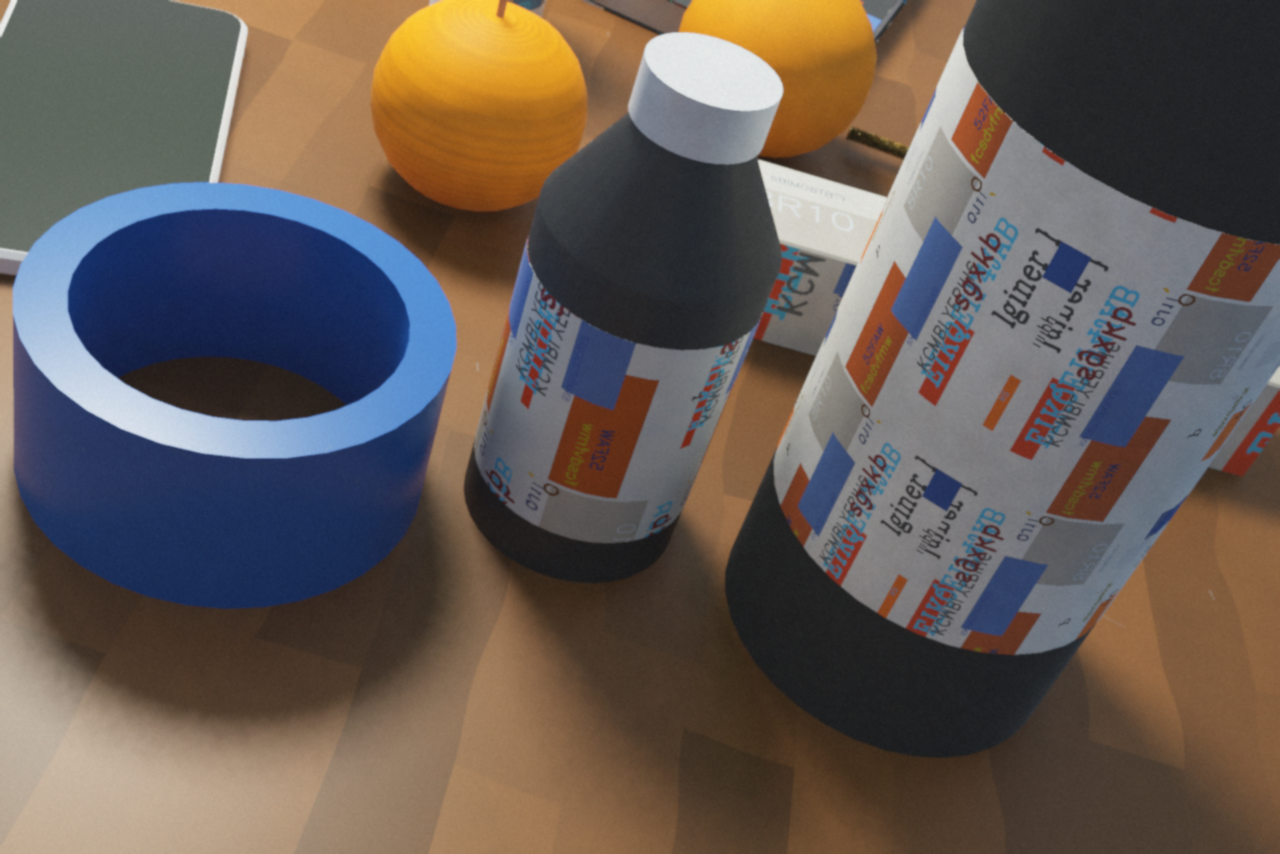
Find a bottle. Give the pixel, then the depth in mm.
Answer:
[630,319], 321 mm

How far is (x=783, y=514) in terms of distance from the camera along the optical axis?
13.95 inches

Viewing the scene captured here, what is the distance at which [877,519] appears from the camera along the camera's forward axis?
0.326 m

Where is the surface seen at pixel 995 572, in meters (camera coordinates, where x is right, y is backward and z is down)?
(0.076, -0.320, 0.031)

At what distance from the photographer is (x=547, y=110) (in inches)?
17.61

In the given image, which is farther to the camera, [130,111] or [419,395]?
[130,111]

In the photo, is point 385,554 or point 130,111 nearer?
point 385,554

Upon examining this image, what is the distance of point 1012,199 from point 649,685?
0.146 metres

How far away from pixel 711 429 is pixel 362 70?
0.239 meters

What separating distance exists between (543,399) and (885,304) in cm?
8.2

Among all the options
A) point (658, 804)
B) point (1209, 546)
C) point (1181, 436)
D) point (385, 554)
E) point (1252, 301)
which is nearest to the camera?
point (1252, 301)

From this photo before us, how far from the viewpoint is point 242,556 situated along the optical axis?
13.00 inches

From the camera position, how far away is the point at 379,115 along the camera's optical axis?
45.4 cm

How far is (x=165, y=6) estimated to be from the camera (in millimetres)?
508

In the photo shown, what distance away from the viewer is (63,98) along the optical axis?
1.489ft

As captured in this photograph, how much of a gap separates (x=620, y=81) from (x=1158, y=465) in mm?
322

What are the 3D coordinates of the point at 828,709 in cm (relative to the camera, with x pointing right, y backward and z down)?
(4.5, -36.0, 6.7)

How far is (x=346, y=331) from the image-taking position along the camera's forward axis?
1.272 feet
